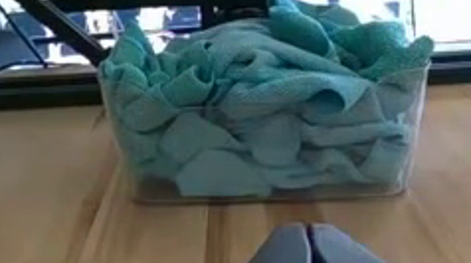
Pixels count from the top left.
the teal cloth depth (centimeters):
46.3
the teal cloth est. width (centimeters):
13.8
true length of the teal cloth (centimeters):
23.9
